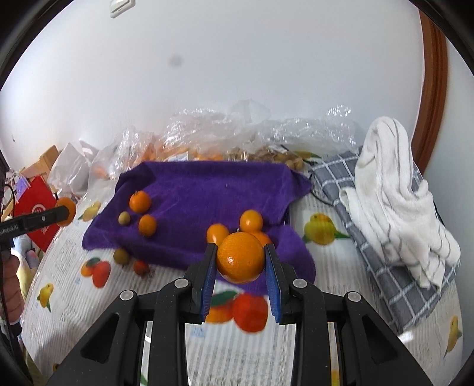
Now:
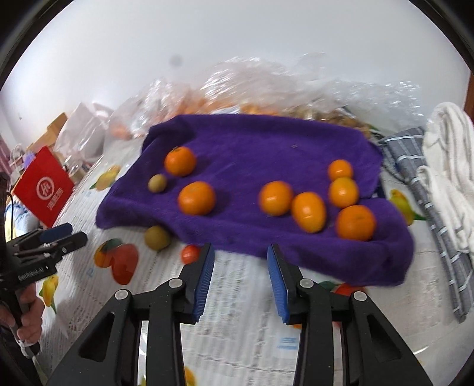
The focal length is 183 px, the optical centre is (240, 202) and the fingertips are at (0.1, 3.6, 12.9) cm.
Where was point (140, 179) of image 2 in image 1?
[113, 214]
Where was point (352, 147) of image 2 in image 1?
[276, 180]
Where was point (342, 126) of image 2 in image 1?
[271, 162]
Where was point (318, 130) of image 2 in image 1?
[249, 169]
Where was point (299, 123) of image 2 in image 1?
[233, 165]
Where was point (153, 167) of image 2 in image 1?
[122, 205]
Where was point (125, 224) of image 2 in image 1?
[102, 247]
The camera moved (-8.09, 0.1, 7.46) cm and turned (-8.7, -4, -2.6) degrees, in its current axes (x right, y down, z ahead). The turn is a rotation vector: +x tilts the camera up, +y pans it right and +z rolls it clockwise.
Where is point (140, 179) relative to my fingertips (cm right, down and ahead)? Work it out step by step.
Match in image 1: (113, 214)
Lens distortion: too large to triangulate
Estimated depth ≈ 22.6 cm
Right of the camera ≈ -13.9 cm
Down from the camera ≈ -3.2 cm
Offset = (right, down, depth) − fingertips = (-13.9, -3.2, 22.6) − (0.1, 3.6, 12.9) = (-14.0, -6.8, 9.7) cm
Would the fingertips close on that exact spot? no
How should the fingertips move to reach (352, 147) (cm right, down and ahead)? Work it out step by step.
Match in image 1: (276, 180)
Lens distortion: too large to triangulate
Estimated depth ≈ 23.7 cm
Right of the camera ≈ 17.4 cm
Down from the camera ≈ -8.5 cm
Offset = (right, down, depth) − fingertips = (17.4, -8.5, 23.7) − (0.1, 3.6, 12.9) = (17.3, -12.1, 10.8) cm
Would the fingertips close on that exact spot? no
